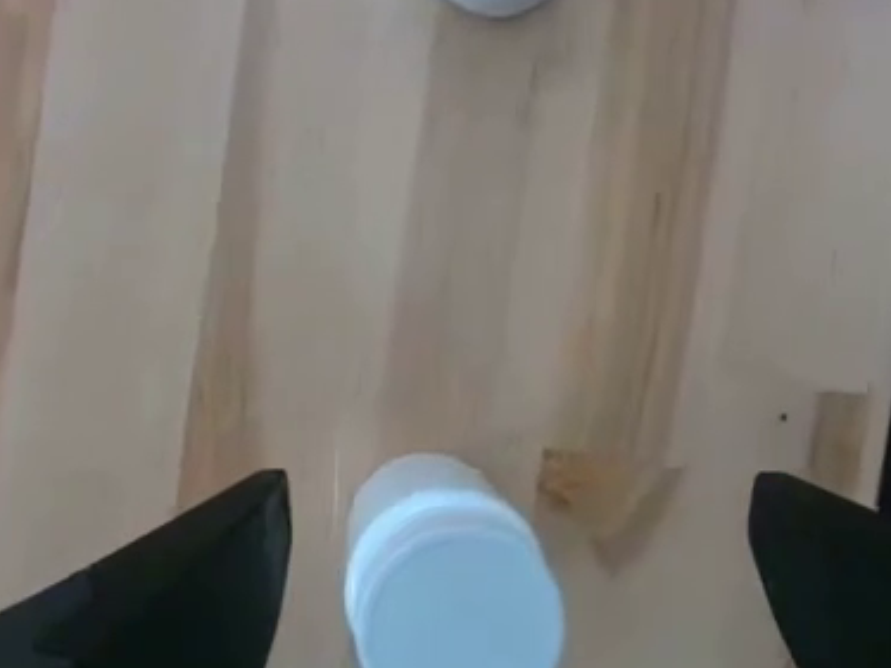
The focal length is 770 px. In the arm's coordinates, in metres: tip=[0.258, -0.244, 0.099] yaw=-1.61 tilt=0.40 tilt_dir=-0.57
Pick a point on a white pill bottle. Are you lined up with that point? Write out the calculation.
White pill bottle: pixel (452, 593)
Going straight down, the gripper lands at: (428, 448)
Gap right in the picture ≈ -0.005 m (measured in the arm's xy plane; from this camera angle, the point appears right of the landing spot)
Gap up in the picture ≈ -0.020 m
Picture right, in the arm's axes = (cos(yaw), sin(yaw)) = (cos(-1.61), sin(-1.61)) = (-0.039, -0.999)
Picture up, in the arm's axes = (-sin(yaw), cos(yaw)) = (0.999, -0.039)
Move = gap right × picture right + gap up × picture up = -0.005 × (-0.039, -0.999) + (-0.020) × (0.999, -0.039) = (-0.020, 0.006) m
New position = tip + move = (0.258, -0.244) + (-0.020, 0.006) = (0.238, -0.238) m
Length of the move = √((-0.020)² + 0.006²) = 0.021 m
Lined up (within 0.02 m)? 0.021 ≥ 0.02, so no
